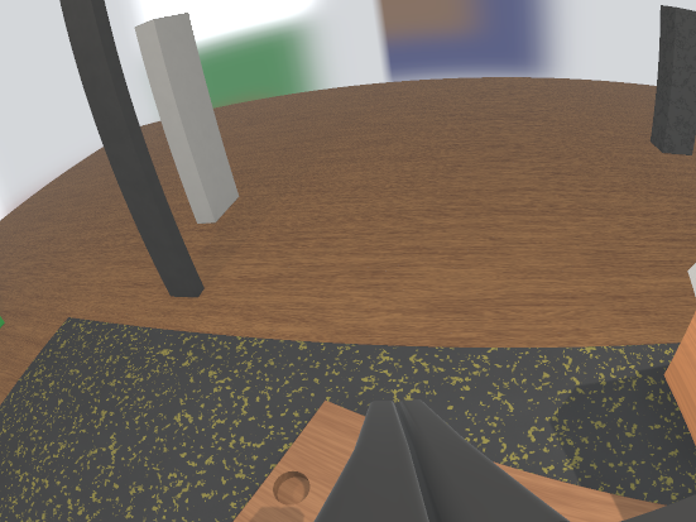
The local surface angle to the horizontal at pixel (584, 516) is 0°.
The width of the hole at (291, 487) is 1.9 centimetres.
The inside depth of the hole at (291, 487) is 0.7 centimetres.
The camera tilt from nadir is 56°.
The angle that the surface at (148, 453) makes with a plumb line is 90°.
